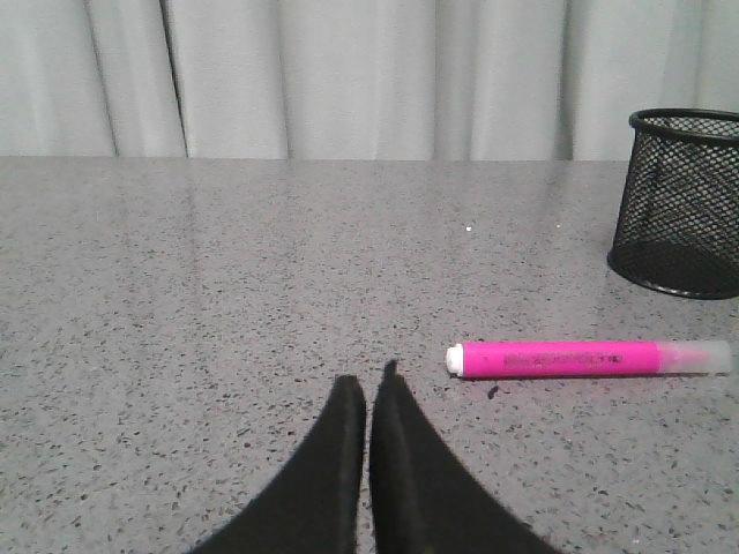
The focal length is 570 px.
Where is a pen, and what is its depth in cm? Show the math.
Location: (586, 359)
Edge pixels: (588, 342), (589, 377)
Span in pixels = sqrt((589 - 588)**2 + (377 - 342)**2) = 35 px
True span ~ 1.6 cm
Depth = focal length * true span / span in pixels = 570 * 1.6 / 35 = 26.1 cm
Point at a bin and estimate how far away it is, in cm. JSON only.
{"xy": [678, 202], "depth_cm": 32.8}
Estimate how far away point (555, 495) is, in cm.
20.3
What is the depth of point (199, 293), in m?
0.334
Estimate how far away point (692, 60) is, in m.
0.593
